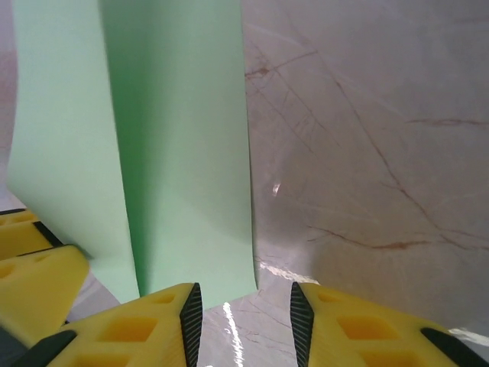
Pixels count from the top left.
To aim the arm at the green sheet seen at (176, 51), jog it 21 mm left and 69 mm up.
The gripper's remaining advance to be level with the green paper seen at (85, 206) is 73 mm.
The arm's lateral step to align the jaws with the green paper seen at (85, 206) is 86 mm left.
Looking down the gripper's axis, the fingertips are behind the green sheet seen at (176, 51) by 28 mm.
